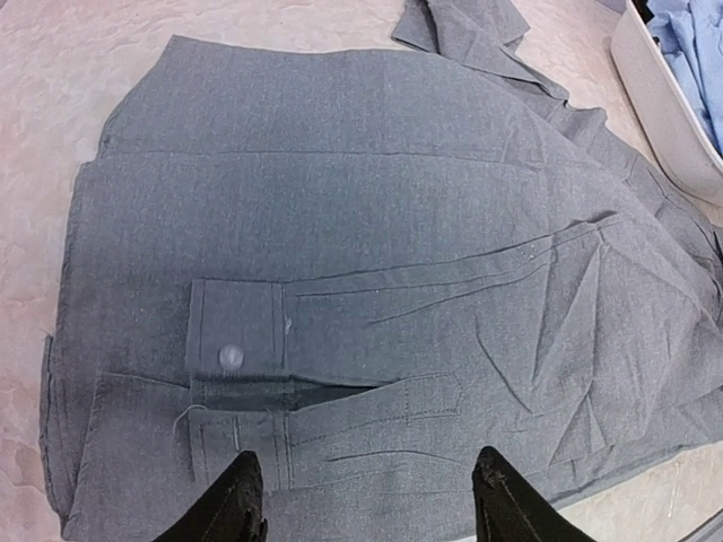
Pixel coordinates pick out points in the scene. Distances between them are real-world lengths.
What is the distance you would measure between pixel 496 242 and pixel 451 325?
0.071 m

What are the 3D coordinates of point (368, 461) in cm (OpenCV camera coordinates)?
(0.3, 10.4, 20.2)

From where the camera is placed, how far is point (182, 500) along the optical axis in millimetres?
174

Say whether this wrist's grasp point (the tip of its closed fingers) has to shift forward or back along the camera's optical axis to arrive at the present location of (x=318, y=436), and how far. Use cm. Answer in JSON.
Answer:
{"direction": "forward", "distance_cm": 10.7}

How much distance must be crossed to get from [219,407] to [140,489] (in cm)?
6.8

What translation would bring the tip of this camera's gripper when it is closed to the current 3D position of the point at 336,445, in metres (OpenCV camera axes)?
(-0.015, 0.043, 0.107)

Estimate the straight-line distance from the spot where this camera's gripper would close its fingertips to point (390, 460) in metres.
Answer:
0.124

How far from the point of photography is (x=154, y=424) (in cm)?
18.3

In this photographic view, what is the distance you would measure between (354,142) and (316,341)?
0.445ft

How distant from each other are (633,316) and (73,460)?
379 mm

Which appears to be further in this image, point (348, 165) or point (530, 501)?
point (348, 165)

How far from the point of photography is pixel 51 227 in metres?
0.201

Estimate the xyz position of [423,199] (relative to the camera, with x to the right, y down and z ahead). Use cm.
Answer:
(4.0, -4.8, 26.0)

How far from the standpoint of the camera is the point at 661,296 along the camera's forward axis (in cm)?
24.9

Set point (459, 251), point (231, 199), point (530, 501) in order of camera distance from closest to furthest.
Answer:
point (530, 501)
point (231, 199)
point (459, 251)

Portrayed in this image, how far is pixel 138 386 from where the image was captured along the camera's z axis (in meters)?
0.187

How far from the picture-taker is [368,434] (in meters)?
0.207

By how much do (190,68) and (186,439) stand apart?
0.828ft

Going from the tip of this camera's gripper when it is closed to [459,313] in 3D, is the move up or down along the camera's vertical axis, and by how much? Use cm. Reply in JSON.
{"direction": "up", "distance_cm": 2.5}

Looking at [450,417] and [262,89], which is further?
[262,89]

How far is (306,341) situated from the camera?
8.44 inches

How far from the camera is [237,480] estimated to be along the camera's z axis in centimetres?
7.7

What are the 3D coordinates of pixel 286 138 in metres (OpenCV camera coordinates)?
(-0.051, -0.089, 0.253)

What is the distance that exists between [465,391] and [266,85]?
0.808 feet

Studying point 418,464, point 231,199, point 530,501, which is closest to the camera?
point 530,501

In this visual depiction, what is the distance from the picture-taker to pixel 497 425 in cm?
22.3
